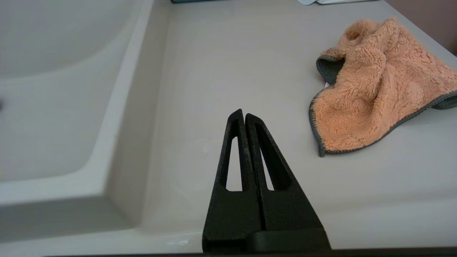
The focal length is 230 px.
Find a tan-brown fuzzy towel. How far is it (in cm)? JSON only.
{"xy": [391, 80], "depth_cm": 22.1}
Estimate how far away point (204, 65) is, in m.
0.298
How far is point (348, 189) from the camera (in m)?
0.191
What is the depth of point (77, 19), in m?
0.334
